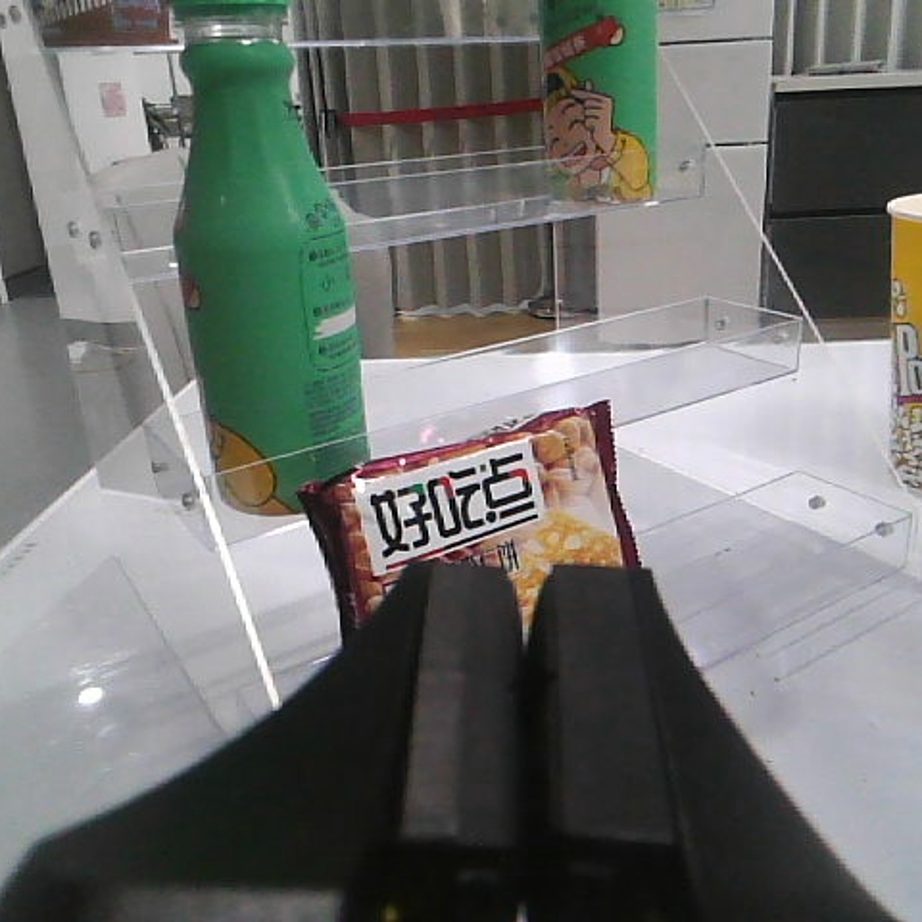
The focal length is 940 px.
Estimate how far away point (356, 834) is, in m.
0.065
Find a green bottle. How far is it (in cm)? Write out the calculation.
Position in the image: (262, 241)
Endpoints: (179, 263), (347, 243)
Apparent size = √((347 − 179)² + (263 − 243)²) = 169 px
Physical size ≈ 6.3 cm
Depth = focal length × physical size / apparent size = 940 × 6.3 / 169 = 35.0 cm
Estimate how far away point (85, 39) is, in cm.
40.2
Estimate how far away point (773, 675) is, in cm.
43.2
